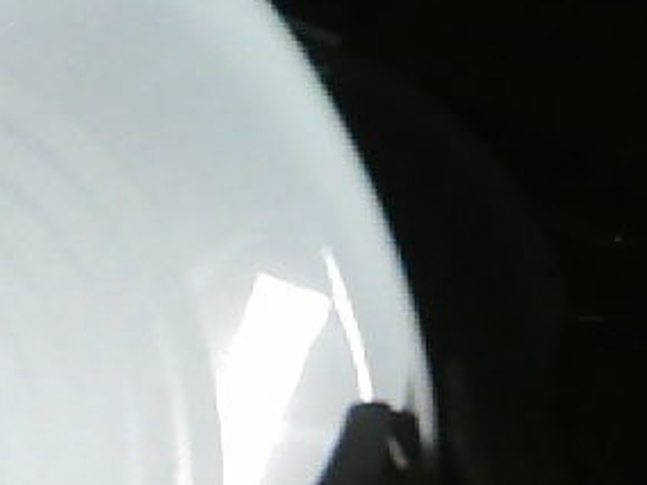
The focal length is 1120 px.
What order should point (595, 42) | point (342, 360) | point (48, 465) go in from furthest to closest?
point (595, 42) > point (48, 465) > point (342, 360)

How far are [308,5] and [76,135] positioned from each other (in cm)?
6.5

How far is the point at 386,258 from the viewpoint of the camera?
0.131 m

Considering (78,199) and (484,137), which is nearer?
(78,199)

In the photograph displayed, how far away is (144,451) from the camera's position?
15.5 cm

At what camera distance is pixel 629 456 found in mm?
188

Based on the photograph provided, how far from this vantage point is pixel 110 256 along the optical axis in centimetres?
15.6

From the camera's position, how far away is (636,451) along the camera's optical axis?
0.618 ft

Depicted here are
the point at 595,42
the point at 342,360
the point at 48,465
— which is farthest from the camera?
the point at 595,42

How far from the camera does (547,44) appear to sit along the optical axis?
0.193 metres

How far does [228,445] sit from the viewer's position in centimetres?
15.0

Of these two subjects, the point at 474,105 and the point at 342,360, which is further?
the point at 474,105

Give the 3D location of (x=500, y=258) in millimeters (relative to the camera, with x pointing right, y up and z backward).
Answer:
(31, -3, -194)

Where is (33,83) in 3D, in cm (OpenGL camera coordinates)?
(-3.9, 2.2, -15.6)

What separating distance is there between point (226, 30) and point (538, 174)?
0.076 meters

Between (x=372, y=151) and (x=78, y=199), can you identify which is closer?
(x=78, y=199)

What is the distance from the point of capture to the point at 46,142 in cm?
15.7

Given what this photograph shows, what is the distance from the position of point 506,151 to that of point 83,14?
0.080 meters

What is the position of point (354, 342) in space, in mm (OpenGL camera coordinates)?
(4, -12, -137)

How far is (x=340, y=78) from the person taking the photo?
20.2 cm

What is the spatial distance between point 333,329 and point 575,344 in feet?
0.220

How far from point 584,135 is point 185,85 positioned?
78 mm
